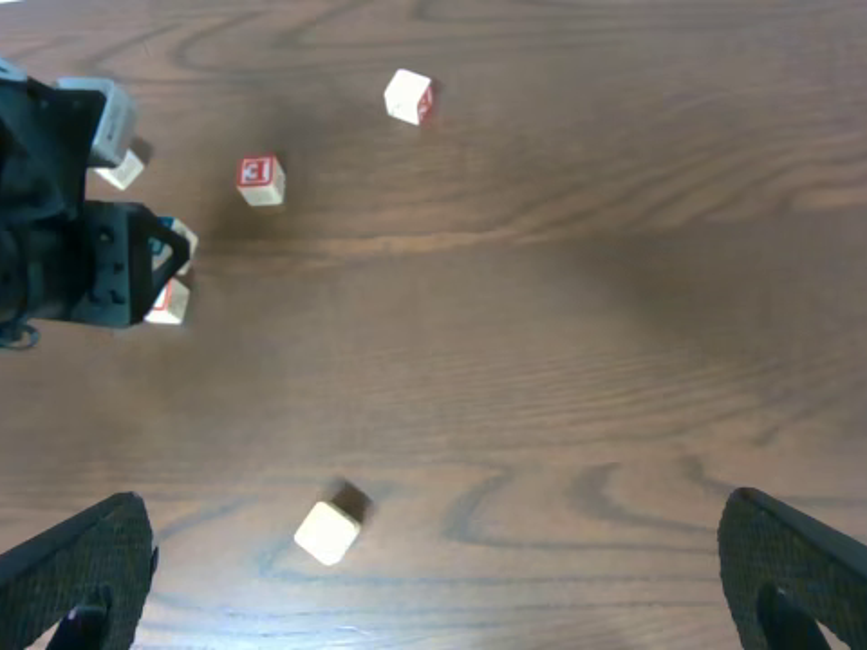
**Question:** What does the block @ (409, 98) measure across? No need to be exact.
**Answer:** 4 cm.

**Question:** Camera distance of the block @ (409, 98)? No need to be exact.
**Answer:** 49 cm.

